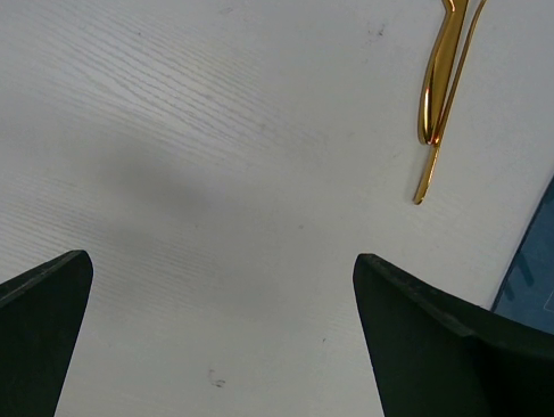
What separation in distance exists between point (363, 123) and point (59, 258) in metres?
0.24

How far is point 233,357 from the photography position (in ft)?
1.06

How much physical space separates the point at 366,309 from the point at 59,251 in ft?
0.71

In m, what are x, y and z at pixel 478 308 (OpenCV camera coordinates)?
(0.042, 0.021, 0.097)

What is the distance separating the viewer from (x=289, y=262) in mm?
323

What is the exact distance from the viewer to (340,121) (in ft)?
1.04

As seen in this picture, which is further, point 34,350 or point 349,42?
point 349,42

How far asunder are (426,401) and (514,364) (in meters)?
0.04

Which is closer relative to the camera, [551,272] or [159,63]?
[159,63]

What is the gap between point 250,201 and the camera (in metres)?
0.31

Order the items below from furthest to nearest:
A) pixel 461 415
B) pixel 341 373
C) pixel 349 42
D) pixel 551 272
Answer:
pixel 551 272 > pixel 341 373 > pixel 349 42 > pixel 461 415

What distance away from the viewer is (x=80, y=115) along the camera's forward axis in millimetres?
265

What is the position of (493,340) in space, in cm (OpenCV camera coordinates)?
(3.7, 2.2, 7.8)

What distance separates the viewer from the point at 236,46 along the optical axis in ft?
0.94

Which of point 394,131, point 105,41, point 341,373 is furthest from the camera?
point 341,373

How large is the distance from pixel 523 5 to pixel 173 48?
0.26 metres

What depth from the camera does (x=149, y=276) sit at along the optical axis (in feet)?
0.97

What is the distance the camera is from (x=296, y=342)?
1.105ft

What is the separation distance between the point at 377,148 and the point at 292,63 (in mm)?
86

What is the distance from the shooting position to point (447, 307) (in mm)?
98

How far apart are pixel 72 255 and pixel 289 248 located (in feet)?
0.67

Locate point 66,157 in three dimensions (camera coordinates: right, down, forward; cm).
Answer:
(-13.1, -3.2, 26.6)

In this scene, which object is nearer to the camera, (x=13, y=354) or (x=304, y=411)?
(x=13, y=354)
